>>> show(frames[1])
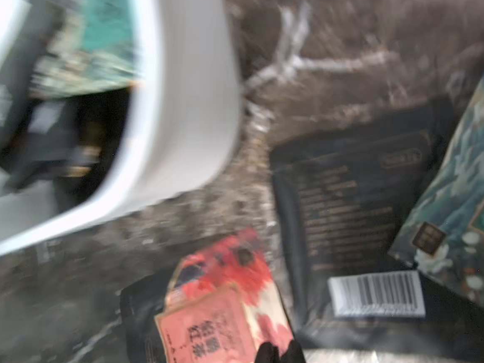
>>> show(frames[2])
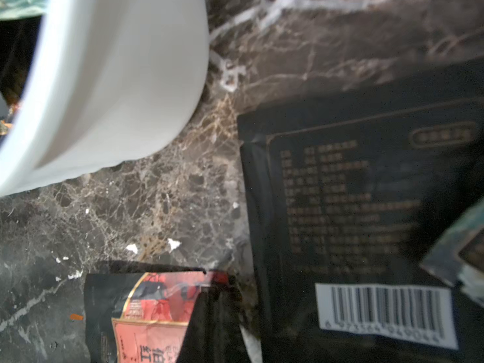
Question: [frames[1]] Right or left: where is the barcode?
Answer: right

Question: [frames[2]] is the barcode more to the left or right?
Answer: right

